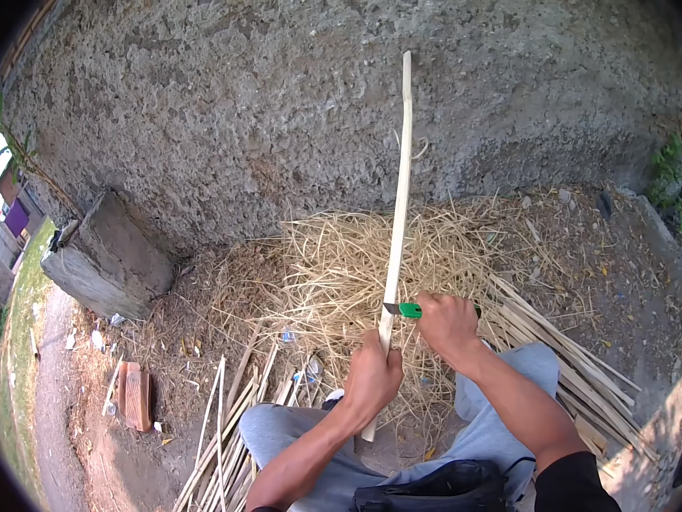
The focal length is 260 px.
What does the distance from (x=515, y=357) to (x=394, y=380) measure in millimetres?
224

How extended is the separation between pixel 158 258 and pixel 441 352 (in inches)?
48.55

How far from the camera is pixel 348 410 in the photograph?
296mm

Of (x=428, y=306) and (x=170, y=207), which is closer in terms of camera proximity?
(x=428, y=306)

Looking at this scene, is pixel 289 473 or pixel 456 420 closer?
pixel 289 473

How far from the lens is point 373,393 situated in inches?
11.69

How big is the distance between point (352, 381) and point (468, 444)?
0.879ft

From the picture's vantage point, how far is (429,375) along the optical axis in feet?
2.398

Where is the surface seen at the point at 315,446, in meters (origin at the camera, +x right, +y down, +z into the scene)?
(-0.038, 0.252, 0.282)

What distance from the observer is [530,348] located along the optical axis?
1.163ft

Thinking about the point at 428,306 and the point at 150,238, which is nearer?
the point at 428,306

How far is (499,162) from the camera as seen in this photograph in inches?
35.45

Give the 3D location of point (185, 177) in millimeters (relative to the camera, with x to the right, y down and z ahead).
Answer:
(-572, -286, 813)

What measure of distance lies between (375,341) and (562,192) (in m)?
1.327

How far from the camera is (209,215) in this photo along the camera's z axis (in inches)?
38.78

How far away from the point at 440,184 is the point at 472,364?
0.842m

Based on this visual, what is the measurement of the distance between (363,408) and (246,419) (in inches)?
8.70

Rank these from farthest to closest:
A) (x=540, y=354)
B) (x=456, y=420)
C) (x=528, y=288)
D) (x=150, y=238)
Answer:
(x=150, y=238), (x=528, y=288), (x=456, y=420), (x=540, y=354)

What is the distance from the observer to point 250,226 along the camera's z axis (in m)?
1.062

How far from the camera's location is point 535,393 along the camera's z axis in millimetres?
258

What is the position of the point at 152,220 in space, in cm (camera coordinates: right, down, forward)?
(-81.7, -15.1, 91.9)

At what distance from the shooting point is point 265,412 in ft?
1.203

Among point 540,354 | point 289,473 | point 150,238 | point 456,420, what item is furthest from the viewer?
point 150,238
